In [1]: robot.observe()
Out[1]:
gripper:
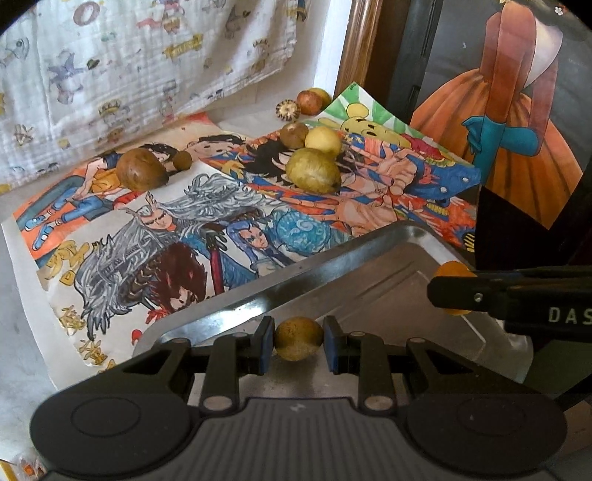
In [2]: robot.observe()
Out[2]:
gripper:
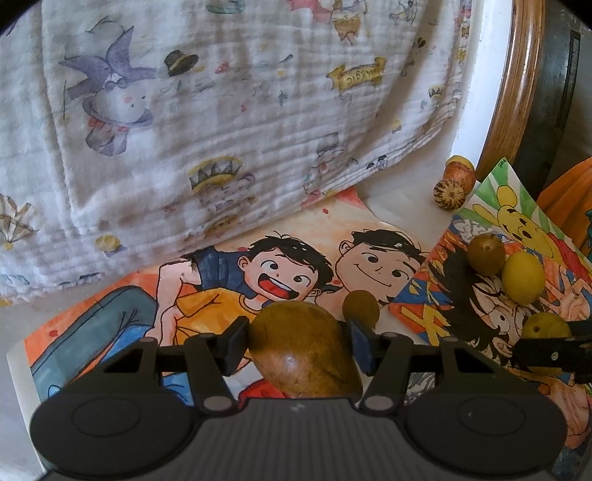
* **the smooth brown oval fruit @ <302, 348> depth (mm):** 119
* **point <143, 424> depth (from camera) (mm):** 47
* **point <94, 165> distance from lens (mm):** 106
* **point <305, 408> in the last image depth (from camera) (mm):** 60
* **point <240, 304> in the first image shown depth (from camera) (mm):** 186
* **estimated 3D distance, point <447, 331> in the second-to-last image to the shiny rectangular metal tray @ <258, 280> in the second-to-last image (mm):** 164
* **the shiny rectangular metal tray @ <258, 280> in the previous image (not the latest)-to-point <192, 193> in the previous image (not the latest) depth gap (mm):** 89
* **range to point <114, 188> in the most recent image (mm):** 120
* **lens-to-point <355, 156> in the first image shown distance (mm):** 429
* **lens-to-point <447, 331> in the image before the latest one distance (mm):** 207
